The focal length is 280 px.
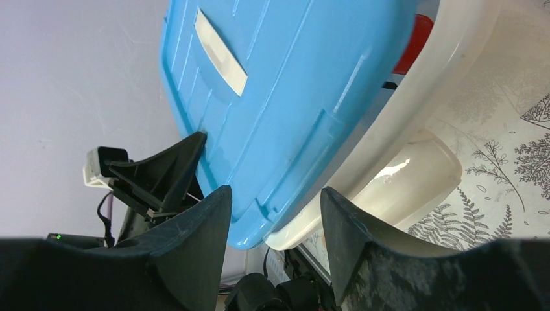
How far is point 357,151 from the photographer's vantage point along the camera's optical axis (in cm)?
13.2

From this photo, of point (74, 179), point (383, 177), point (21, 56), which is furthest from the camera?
point (74, 179)

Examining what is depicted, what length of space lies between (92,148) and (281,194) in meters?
0.484

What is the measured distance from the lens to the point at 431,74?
0.322ft

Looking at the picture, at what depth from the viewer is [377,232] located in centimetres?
8.5

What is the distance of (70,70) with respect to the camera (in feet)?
1.514

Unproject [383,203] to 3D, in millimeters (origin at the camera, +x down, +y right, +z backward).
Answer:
(26, 61, -161)

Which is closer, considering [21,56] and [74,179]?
[21,56]

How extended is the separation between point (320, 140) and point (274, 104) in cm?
5.1

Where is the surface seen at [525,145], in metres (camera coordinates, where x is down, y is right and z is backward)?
(-0.010, 0.194, -0.217)

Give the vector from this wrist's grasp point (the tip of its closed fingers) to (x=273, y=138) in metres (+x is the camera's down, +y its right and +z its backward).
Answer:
(-0.032, -0.002, -0.043)

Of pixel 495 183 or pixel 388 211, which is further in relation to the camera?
pixel 495 183

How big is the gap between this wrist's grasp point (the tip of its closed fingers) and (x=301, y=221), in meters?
0.042

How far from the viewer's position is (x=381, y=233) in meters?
0.083

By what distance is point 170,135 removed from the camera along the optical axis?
22.65 inches

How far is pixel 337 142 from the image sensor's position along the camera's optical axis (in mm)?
148

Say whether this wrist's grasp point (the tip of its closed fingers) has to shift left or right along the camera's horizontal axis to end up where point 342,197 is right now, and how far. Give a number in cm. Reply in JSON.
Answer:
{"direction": "right", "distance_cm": 2.9}

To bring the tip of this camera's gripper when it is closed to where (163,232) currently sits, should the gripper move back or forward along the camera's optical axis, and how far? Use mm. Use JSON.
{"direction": "back", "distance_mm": 64}

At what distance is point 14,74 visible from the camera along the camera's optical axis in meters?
0.431

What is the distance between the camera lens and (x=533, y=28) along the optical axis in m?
0.208

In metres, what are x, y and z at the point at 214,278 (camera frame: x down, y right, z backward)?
(0.047, -0.025, -0.110)

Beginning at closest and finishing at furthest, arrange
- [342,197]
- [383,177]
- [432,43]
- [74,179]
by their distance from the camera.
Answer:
[432,43] → [342,197] → [383,177] → [74,179]

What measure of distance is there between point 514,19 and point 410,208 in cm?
19.2

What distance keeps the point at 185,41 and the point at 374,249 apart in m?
0.319

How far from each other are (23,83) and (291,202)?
51.0 cm

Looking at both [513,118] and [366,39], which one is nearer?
[366,39]

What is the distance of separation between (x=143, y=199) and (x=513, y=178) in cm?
33.8
